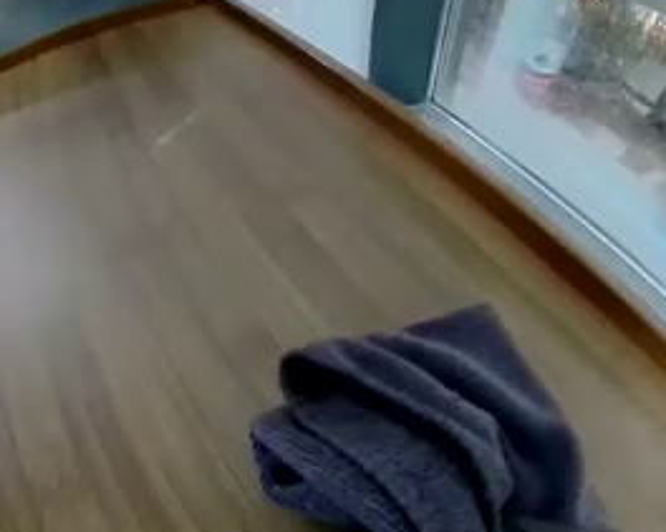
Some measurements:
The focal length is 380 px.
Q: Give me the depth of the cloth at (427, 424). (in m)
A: That's 0.094 meters.
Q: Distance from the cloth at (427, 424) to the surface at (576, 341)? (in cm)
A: Around 9.2 centimeters.
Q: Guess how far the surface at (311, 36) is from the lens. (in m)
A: 0.546 meters, roughly.
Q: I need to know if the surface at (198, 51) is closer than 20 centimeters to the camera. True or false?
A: false
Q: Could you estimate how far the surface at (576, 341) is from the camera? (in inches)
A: About 5.4 inches from the camera.
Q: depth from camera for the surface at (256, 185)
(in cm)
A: 20.9 centimeters or so.
